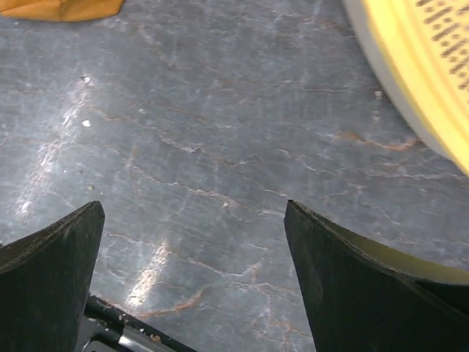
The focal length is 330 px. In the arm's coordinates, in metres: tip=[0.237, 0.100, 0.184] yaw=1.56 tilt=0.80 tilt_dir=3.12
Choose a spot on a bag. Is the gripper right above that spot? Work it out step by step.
Bag: pixel (39, 4)
Spot straight below the gripper: (192, 174)
Error right in the image: about -0.128 m
Error up in the image: about 0.149 m
Image right, in the arm's axes = (cos(yaw), sin(yaw)) = (cos(1.56), sin(1.56)) = (0.011, 1.000)
Image up, in the arm's axes = (-sin(yaw), cos(yaw)) = (-1.000, 0.011)
Move = error right * image right + error up * image up = -0.128 * (0.011, 1.000) + 0.149 * (-1.000, 0.011) = (-0.150, -0.126) m
New position = tip + move = (0.237, 0.100) + (-0.150, -0.126) = (0.087, -0.026) m
Distance to move = sqrt((-0.150)^2 + (-0.126)^2) = 0.196 m
Lined up (within 0.02 m)? 0.196 >= 0.02, so no
